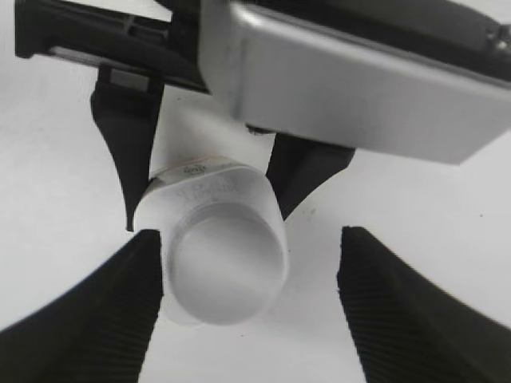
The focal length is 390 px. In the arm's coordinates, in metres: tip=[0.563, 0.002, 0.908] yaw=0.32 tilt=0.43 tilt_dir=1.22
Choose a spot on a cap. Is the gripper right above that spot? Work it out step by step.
Cap: pixel (227, 264)
Spot straight below the gripper: (244, 250)
Error right in the image ~ -0.006 m
Error up in the image ~ -0.004 m
Image right, in the arm's axes = (cos(yaw), sin(yaw)) = (cos(0.32), sin(0.32)) = (0.949, 0.315)
Image up, in the arm's axes = (-sin(yaw), cos(yaw)) = (-0.315, 0.949)
Move = error right * image right + error up * image up = -0.006 * (0.949, 0.315) + (-0.004) * (-0.315, 0.949) = (-0.004, -0.006) m
Goal = tip + move = (0.563, 0.002) + (-0.004, -0.006) = (0.559, -0.004) m
Distance to move = sqrt((-0.004)**2 + (-0.006)**2) = 0.007 m
Lined up (within 0.02 m)? 0.007 < 0.02, so yes
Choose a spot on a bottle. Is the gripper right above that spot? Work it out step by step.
Bottle: pixel (204, 191)
Spot straight below the gripper: (244, 250)
Error right in the image ~ -0.009 m
Error up in the image ~ 0.018 m
Image right, in the arm's axes = (cos(yaw), sin(yaw)) = (cos(0.32), sin(0.32)) = (0.949, 0.315)
Image up, in the arm's axes = (-sin(yaw), cos(yaw)) = (-0.315, 0.949)
Move = error right * image right + error up * image up = -0.009 * (0.949, 0.315) + 0.018 * (-0.315, 0.949) = (-0.014, 0.014) m
Goal = tip + move = (0.563, 0.002) + (-0.014, 0.014) = (0.549, 0.016) m
Distance to move = sqrt((-0.014)**2 + 0.014**2) = 0.01980 m
Lined up (within 0.02 m)? 0.01980 < 0.02, so yes
